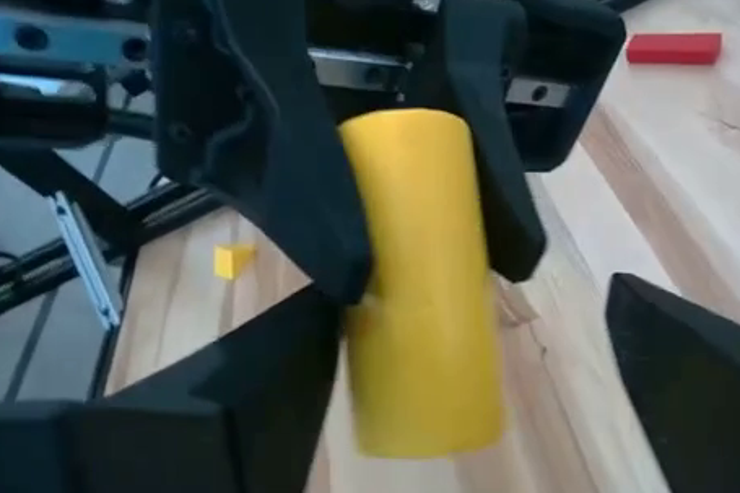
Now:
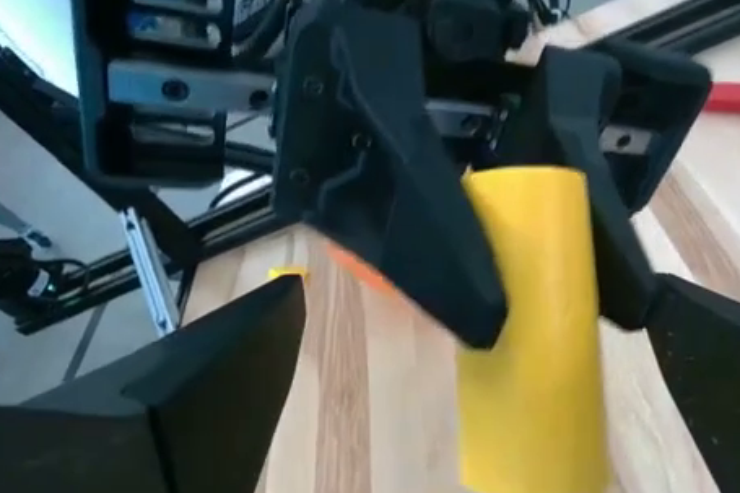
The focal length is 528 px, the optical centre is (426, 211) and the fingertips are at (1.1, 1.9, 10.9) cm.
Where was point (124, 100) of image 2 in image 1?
out of view
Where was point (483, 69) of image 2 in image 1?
[387, 17]
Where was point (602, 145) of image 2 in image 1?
[511, 96]
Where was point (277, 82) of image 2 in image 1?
[149, 28]
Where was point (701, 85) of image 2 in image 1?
[613, 31]
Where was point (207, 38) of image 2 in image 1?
out of view
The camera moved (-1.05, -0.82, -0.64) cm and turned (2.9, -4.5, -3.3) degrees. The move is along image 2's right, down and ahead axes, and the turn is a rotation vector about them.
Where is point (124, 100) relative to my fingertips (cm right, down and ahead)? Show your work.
Match in image 1: out of view, so can't triangulate
Estimated depth ≈ 12.5 cm
Right of the camera = (x − centre x) × depth ÷ focal length = (124 − 426) × 12.5 ÷ 528 = -7.1 cm
Down from the camera = (y − centre y) × depth ÷ focal length = (100 − 211) × 12.5 ÷ 528 = -2.6 cm
Offset = (right, down, depth) − fingertips = (-7.1, -2.6, 12.5) − (1.1, 1.9, 10.9) = (-8.2, -4.5, 1.6) cm
Between the fingers? no
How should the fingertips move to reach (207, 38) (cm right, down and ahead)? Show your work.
Match in image 1: out of view, so can't triangulate
Estimated depth ≈ 13.4 cm
Right of the camera = (x − centre x) × depth ÷ focal length = (207 − 426) × 13.4 ÷ 528 = -5.6 cm
Down from the camera = (y − centre y) × depth ÷ focal length = (38 − 211) × 13.4 ÷ 528 = -4.4 cm
Offset = (right, down, depth) − fingertips = (-5.6, -4.4, 13.4) − (1.1, 1.9, 10.9) = (-6.7, -6.3, 2.5) cm
Between the fingers? no
